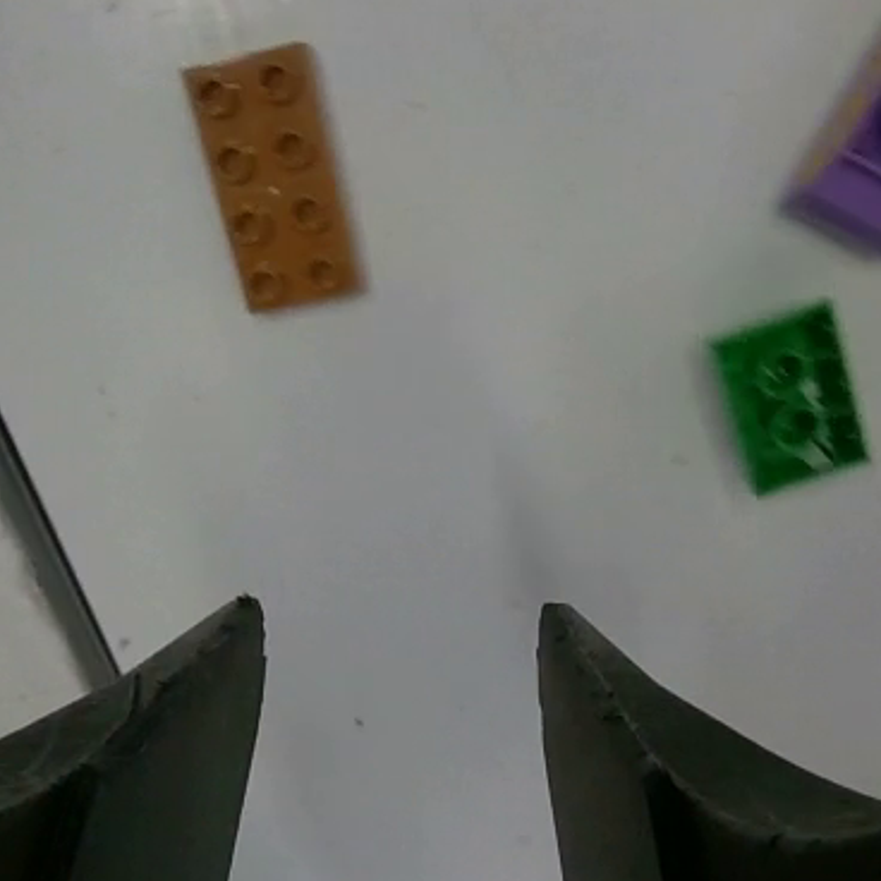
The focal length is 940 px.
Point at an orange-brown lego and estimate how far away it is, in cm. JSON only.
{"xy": [259, 116], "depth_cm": 24.0}
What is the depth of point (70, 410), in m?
0.282
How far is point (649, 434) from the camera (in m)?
0.274
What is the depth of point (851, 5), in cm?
22.5
